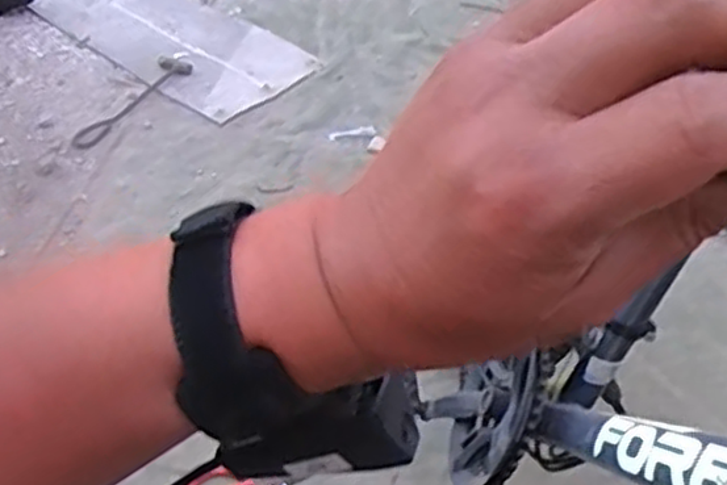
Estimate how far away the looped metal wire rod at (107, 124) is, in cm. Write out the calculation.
Opposite edges: (71, 144), (187, 58)
Physical span ~ 28.7 cm
Apparent span = sqrt((187 - 71)**2 + (144 - 58)**2) = 144 px
Focal length ~ 820 px
Distance = focal length * physical span / apparent span = 820 * 28.7 / 144 = 163.4 cm
